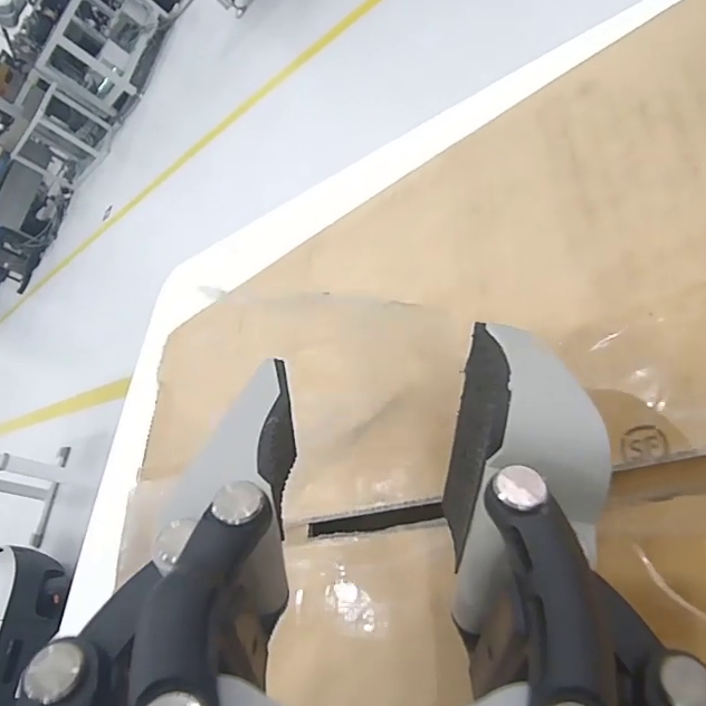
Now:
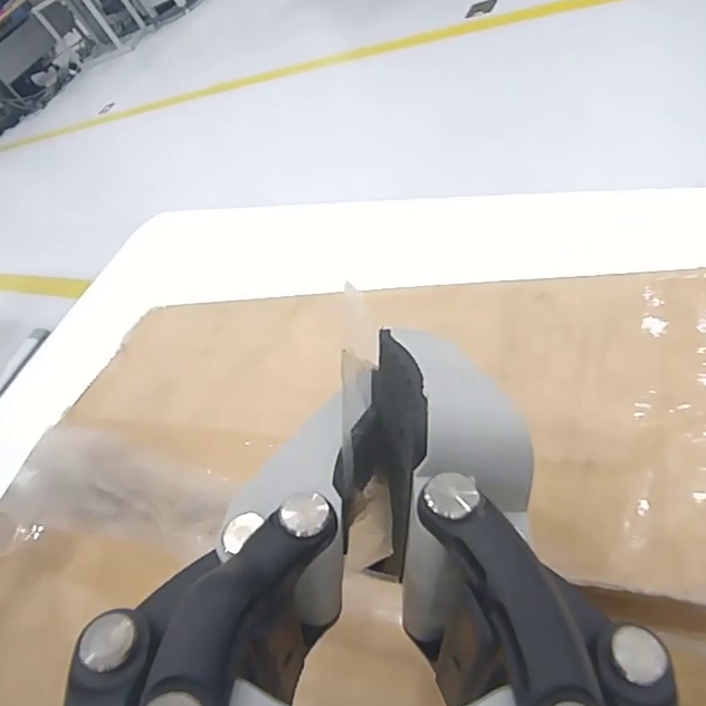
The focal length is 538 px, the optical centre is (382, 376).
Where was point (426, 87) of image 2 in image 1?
[380, 58]
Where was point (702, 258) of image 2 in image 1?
out of view
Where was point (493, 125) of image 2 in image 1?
[459, 62]
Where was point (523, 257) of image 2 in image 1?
hidden
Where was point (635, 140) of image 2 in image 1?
[608, 7]
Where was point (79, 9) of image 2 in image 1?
[50, 137]
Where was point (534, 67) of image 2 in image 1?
out of view
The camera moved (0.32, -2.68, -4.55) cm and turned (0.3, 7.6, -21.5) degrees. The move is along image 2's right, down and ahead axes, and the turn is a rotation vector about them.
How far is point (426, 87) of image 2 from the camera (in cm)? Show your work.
In image 1: (380, 58)
Lens distortion: too large to triangulate
Depth ≈ 191.7 cm
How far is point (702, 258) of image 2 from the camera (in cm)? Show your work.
In image 1: out of view, so can't triangulate
Depth ≈ 36.7 cm
